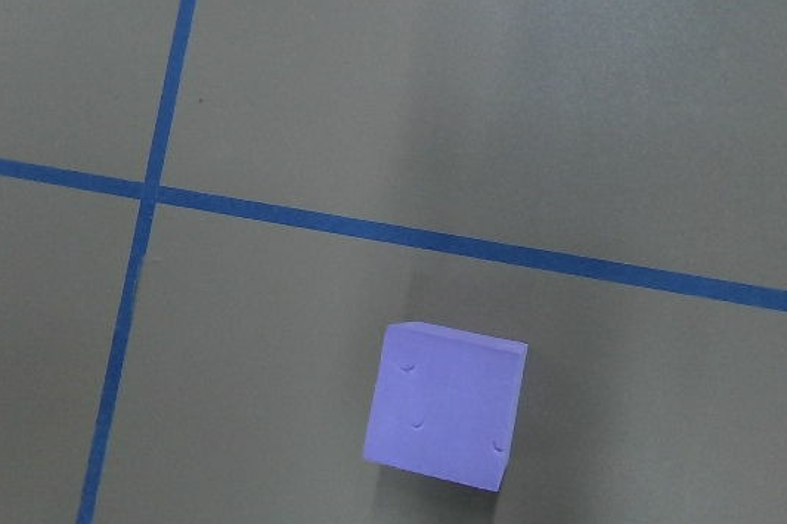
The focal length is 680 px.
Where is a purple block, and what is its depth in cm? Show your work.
Pixel: (443, 411)
Edges: (375, 391), (515, 417)
Size in the image = √((515 − 375)² + (417 − 391)²) = 142 px
Real size ≈ 6.2 cm
Depth = focal length × real size / size in the image = 680 × 6.2 / 142 = 29.7 cm
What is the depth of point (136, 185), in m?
0.395
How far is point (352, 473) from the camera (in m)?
0.361
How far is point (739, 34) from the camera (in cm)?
33.8
